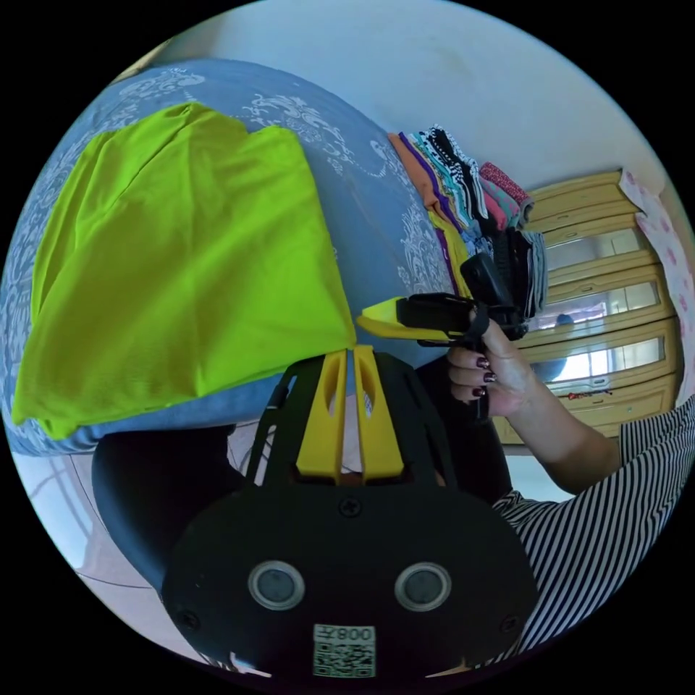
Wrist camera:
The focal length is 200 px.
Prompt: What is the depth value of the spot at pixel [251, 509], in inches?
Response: Roughly 1.7 inches from the viewpoint.

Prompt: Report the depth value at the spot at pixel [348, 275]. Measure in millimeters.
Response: I'd say 367 millimeters.

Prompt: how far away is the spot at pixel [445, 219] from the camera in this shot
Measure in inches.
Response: It's about 32.8 inches away.

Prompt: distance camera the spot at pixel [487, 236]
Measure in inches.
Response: About 42.2 inches from the camera.

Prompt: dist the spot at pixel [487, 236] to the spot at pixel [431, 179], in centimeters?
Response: 67.9 centimeters or so.

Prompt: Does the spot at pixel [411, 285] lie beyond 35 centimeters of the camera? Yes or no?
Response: yes

